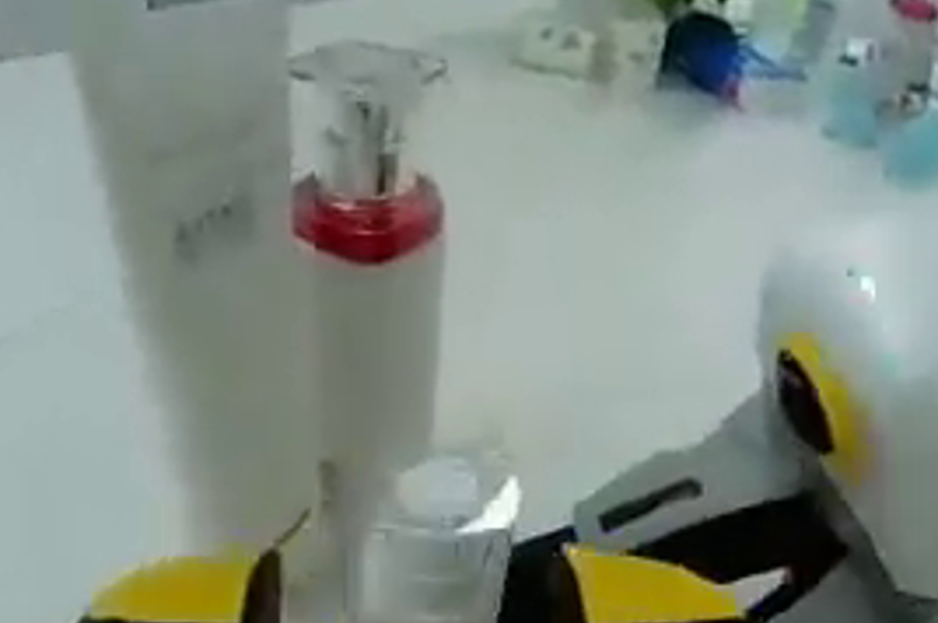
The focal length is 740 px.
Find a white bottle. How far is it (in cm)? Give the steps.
Pixel: (365, 215)
Edges: (309, 297), (439, 297)
Span in pixels = 439 - 309 = 130 px
Real span ≈ 3.7 cm
Distance from the camera = focal length × real span / span in pixels = 740 × 3.7 / 130 = 21.1 cm
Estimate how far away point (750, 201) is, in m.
0.530
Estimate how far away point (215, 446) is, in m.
0.184
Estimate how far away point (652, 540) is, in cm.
15.9
